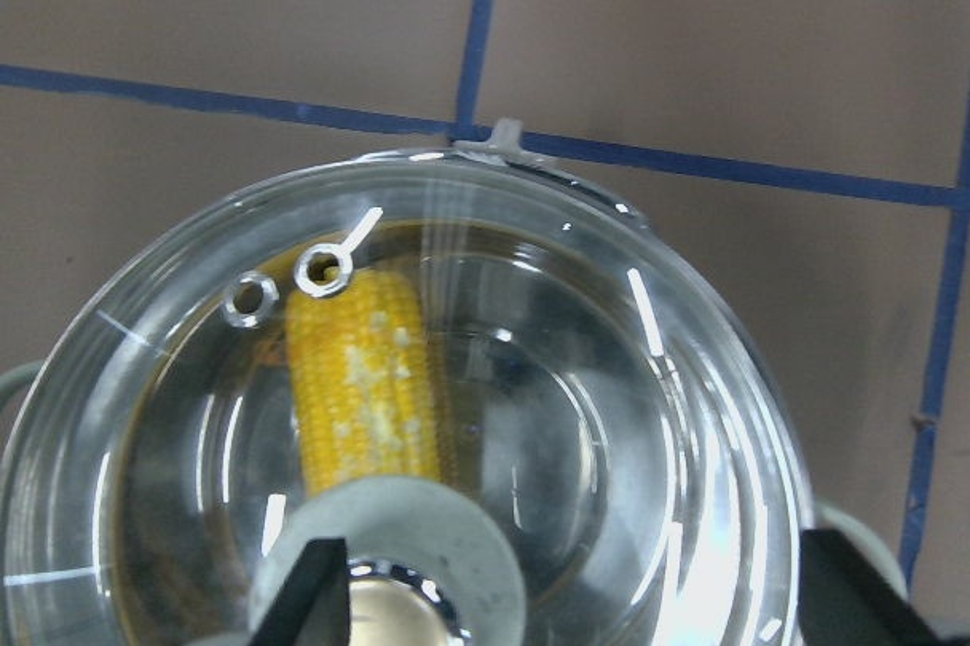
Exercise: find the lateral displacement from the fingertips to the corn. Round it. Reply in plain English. Roughly 3 inches to the left.
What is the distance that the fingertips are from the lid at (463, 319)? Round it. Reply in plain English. 6 inches from the fingertips.
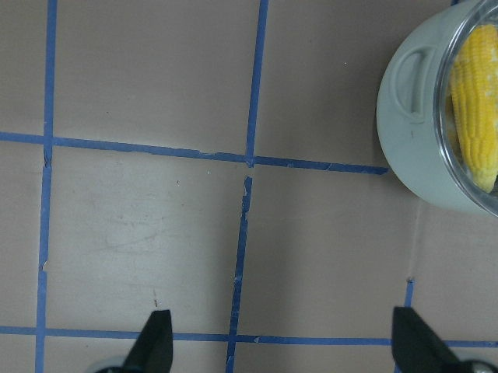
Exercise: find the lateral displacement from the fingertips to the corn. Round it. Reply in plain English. Roughly 9 inches to the right.
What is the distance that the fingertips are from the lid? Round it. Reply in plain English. 13 inches from the fingertips.
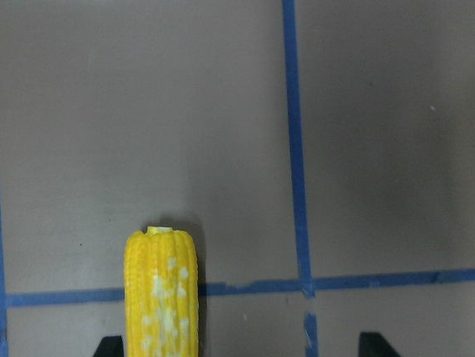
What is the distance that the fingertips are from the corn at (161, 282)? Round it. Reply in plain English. 4 inches from the fingertips.
